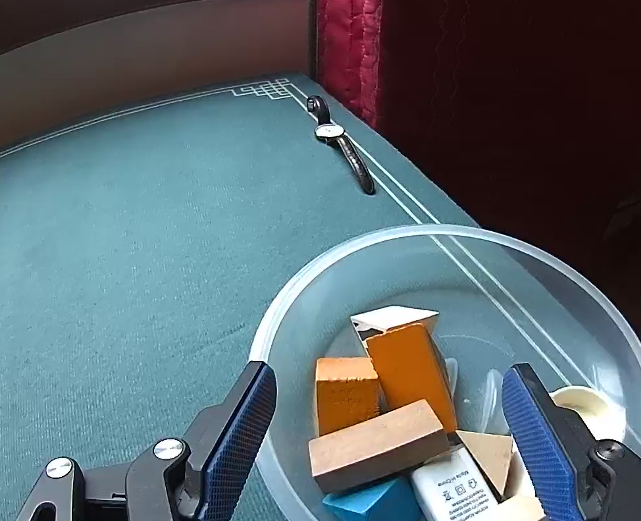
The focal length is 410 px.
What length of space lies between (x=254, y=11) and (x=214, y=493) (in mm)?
614

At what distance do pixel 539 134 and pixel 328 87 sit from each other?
330 millimetres

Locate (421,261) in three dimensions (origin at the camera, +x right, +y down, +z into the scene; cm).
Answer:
(6.8, 0.1, 26.8)

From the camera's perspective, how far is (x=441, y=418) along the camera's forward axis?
0.18 metres

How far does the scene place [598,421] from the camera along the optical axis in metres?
0.17

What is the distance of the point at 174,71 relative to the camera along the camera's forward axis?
52.4 cm

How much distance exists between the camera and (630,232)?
1.08 meters

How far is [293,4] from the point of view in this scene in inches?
20.93

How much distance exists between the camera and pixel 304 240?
11.83 inches

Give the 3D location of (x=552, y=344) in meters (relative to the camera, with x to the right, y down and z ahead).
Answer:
(0.151, 0.057, 0.231)

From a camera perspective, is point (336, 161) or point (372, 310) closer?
point (372, 310)

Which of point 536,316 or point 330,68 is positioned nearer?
point 536,316

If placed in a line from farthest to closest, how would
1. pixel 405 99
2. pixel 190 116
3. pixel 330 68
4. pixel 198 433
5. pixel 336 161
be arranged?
pixel 330 68 → pixel 190 116 → pixel 405 99 → pixel 336 161 → pixel 198 433

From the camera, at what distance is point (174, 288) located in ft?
0.86

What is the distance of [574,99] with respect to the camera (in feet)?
1.72

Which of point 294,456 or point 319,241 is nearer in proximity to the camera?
point 294,456

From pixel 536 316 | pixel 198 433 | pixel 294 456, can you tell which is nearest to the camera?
pixel 198 433

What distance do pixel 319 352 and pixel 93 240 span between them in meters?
0.21

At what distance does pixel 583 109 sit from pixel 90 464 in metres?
0.78

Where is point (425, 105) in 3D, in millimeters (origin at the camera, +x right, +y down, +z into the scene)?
(116, -178, 428)

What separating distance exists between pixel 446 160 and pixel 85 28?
0.54 meters

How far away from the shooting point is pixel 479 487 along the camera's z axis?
149mm

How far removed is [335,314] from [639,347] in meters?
0.19
